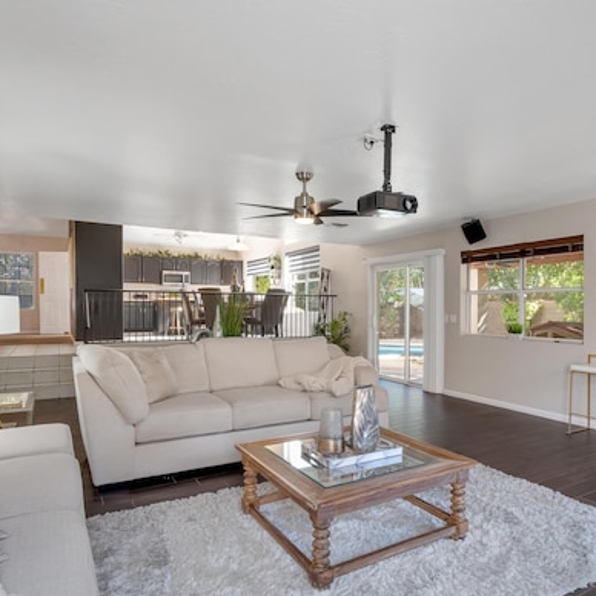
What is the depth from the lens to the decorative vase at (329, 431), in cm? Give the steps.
Edges: (330, 408), (330, 455)
Actual span across the view ≈ 25.3 cm
Span in pixels = 455 - 408 = 47 px
Focal length ≈ 480 px
Distance = focal length × actual span / span in pixels = 480 × 25.3 / 47 = 258.4 cm
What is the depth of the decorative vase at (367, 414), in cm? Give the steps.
Edges: (365, 385), (365, 451)
Actual span across the view ≈ 35.3 cm
Span in pixels = 451 - 385 = 66 px
Distance = focal length × actual span / span in pixels = 480 × 35.3 / 66 = 256.7 cm
